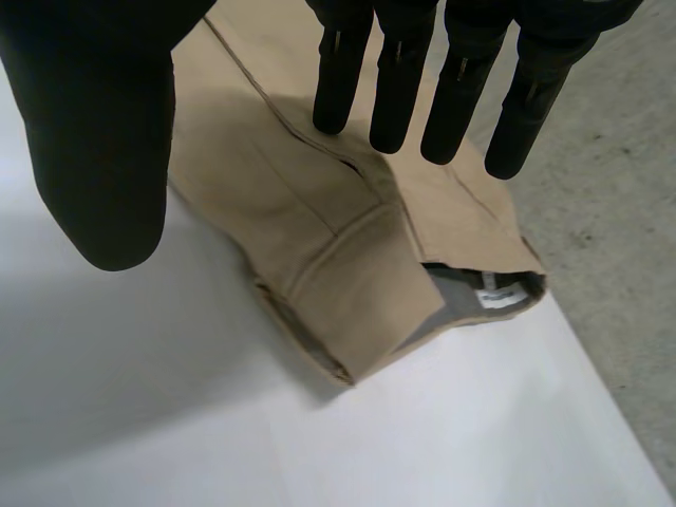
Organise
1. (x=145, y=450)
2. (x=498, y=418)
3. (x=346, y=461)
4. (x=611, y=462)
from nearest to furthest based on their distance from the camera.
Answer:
(x=145, y=450) → (x=346, y=461) → (x=498, y=418) → (x=611, y=462)

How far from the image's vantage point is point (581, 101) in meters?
0.57

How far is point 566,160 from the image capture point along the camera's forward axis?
579 mm

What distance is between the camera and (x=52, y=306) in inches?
5.13

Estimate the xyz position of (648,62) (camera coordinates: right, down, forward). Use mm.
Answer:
(397, -237, 522)

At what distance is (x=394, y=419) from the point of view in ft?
0.65

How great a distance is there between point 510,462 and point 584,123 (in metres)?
0.50

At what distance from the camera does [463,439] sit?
22.6 centimetres

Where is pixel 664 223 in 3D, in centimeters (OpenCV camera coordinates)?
(41.1, -3.3, 51.2)

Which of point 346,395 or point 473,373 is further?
point 473,373

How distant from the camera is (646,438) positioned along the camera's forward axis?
0.52m

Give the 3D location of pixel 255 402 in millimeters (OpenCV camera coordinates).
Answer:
(-30, 58, 157)

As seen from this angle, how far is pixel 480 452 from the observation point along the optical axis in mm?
232

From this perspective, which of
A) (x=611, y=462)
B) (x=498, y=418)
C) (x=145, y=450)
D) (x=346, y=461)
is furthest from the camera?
(x=611, y=462)

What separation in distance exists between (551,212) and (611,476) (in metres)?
0.34

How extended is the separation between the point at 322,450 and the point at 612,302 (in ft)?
1.74

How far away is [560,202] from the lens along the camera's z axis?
585mm

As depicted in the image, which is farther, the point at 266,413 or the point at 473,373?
the point at 473,373

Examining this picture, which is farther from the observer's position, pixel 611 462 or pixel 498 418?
pixel 611 462

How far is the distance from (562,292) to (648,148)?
0.21m

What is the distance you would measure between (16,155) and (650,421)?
0.68 m

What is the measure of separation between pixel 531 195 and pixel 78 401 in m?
0.62

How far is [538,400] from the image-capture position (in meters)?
0.33
